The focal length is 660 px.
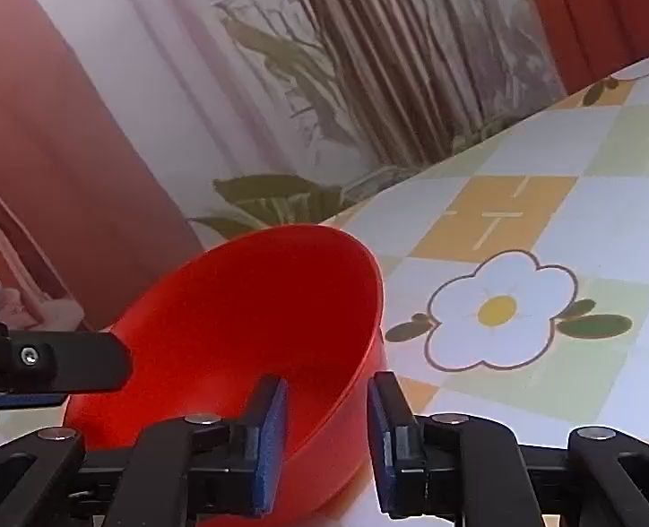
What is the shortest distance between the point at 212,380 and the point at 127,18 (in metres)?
0.273

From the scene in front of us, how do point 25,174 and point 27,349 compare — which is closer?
point 27,349

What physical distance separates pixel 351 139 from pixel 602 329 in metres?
0.289

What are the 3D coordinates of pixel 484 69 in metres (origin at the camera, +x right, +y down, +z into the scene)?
(0.110, -0.133, 0.440)

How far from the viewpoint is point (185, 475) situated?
0.084 m

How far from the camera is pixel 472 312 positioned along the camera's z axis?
237mm

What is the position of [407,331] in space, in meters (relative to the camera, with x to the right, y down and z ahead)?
(0.031, 0.025, 0.247)

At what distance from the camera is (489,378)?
0.691ft

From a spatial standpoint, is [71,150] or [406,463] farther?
[71,150]

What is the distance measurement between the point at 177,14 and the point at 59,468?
0.372 meters

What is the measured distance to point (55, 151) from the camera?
0.432m

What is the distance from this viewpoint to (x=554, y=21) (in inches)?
16.60

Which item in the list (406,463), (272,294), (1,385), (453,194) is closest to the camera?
(406,463)

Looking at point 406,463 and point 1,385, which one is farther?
point 1,385

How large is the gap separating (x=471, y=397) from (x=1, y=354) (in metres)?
0.141

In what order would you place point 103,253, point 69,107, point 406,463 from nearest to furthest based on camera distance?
point 406,463 < point 69,107 < point 103,253

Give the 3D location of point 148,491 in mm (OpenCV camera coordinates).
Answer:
(-21, 28, 76)

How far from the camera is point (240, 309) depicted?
22.2 centimetres

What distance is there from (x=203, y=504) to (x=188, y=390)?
0.435 ft

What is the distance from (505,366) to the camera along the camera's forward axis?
8.32 inches

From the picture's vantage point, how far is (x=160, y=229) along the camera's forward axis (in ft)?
1.563

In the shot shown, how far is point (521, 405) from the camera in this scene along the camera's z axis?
197 millimetres

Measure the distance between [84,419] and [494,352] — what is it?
0.436ft
